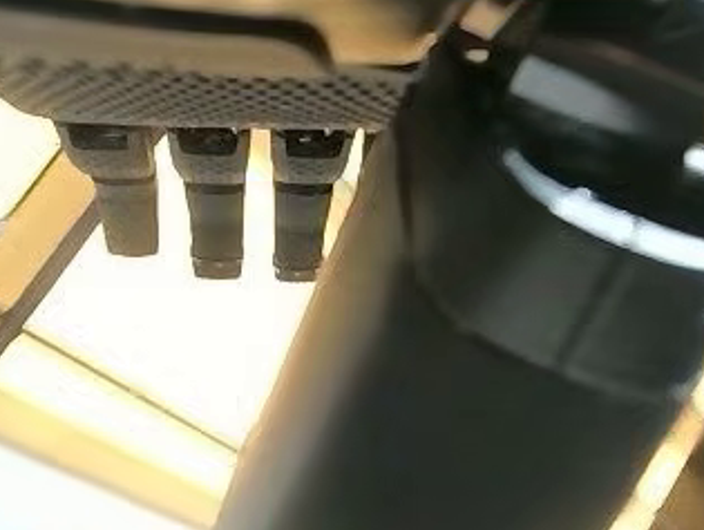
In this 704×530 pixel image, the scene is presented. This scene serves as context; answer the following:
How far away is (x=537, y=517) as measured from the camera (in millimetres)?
68

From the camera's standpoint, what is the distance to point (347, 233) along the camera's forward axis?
0.073 meters

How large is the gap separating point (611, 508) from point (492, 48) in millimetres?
47

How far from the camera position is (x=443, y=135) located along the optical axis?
0.063 metres

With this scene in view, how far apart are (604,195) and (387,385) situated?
2.6cm

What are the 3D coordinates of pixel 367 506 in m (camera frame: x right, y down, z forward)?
(0.002, 0.026, 0.071)

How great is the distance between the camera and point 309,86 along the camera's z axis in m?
0.074

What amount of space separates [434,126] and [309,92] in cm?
1.8

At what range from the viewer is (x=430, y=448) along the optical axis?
0.066m

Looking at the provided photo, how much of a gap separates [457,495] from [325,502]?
1.5cm

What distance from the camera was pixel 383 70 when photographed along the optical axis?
70mm

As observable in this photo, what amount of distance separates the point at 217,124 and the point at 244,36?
2.2cm

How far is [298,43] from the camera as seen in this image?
2.56 inches

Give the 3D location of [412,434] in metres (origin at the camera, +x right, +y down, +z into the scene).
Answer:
(0.006, 0.017, 0.067)

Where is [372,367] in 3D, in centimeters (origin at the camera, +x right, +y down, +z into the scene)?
(0.2, 1.0, 6.7)

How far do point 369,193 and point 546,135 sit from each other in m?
0.018

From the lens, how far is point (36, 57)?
0.068 meters

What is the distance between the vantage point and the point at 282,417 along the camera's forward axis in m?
0.077
